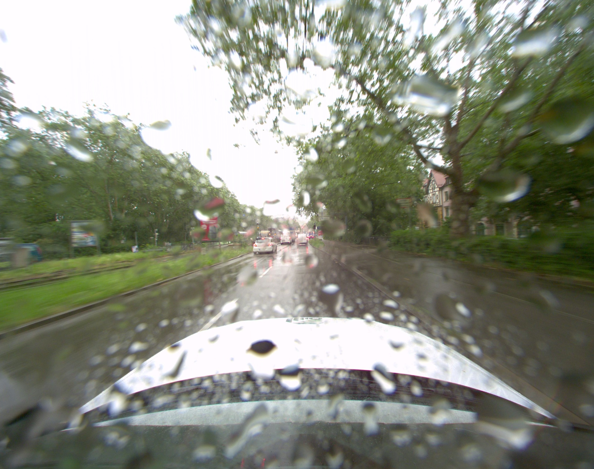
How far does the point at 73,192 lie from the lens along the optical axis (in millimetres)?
31042

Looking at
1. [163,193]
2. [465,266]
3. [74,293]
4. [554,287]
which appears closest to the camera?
[554,287]

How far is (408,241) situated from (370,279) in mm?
8933

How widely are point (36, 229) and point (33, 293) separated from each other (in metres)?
36.5

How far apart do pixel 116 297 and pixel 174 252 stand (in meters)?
25.8

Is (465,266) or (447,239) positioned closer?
(465,266)

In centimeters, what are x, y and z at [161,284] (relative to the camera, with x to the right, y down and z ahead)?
(-483, 177, 772)

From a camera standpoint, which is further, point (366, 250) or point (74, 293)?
point (366, 250)

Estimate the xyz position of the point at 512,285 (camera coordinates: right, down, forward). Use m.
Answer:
(5.00, 1.22, 5.26)

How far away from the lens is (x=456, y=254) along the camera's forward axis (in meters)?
9.66

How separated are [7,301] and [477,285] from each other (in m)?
10.2

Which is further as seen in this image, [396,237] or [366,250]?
[366,250]

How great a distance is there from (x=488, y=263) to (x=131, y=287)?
39.1 feet

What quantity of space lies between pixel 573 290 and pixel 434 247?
672 cm

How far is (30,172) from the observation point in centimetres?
2779

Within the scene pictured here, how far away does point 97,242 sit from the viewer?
55.1 ft

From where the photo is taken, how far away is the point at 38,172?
26.1m

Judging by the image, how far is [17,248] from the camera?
12498 mm

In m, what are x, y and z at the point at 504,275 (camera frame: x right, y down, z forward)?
(5.88, 1.20, 6.42)

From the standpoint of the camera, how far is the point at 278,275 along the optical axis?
8700 mm

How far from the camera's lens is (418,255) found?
1235 centimetres

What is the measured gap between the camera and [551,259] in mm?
5870

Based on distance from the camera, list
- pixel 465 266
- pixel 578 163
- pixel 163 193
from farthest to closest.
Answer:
pixel 163 193
pixel 465 266
pixel 578 163
